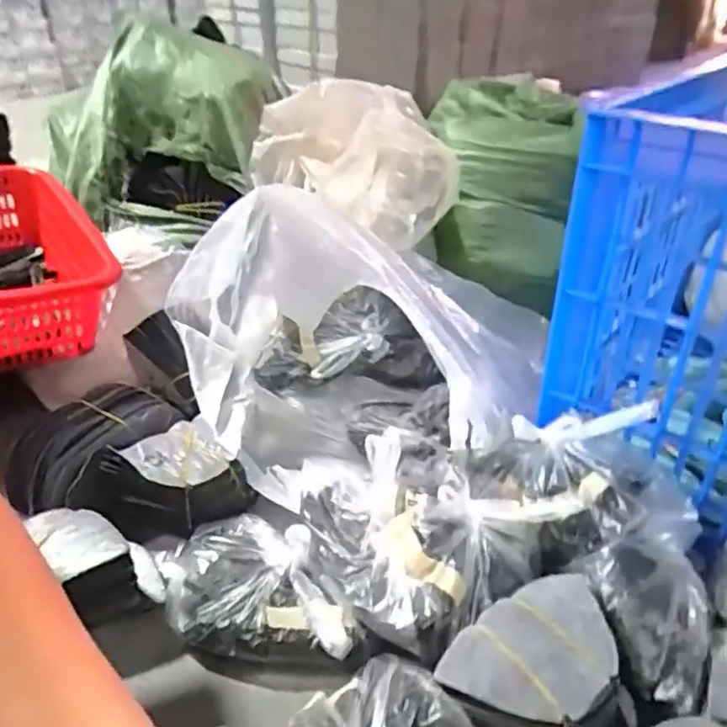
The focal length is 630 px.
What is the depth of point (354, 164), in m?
0.851
